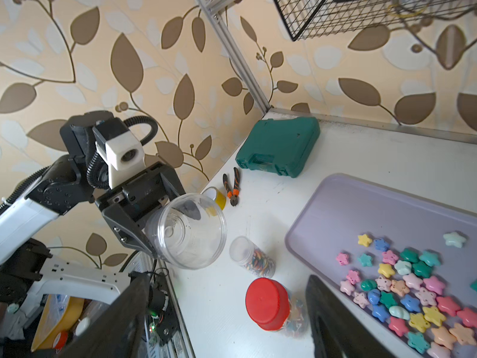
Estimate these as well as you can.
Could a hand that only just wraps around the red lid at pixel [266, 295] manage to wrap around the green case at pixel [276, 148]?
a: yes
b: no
b
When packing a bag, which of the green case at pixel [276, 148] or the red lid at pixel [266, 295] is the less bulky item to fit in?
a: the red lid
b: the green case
a
